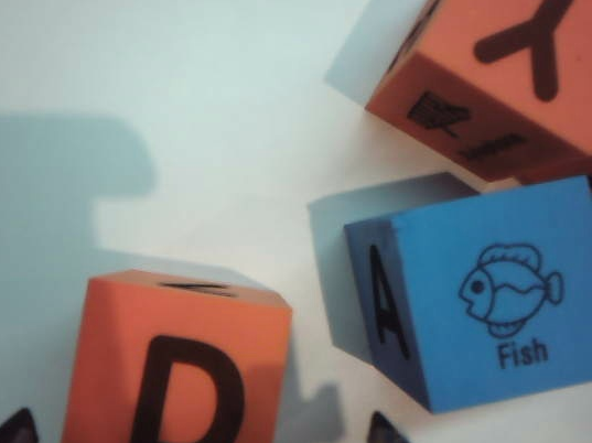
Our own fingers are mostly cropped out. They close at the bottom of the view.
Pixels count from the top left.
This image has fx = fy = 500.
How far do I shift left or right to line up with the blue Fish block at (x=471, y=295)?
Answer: About 63 mm right.
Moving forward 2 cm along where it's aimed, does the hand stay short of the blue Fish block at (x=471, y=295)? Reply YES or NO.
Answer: YES
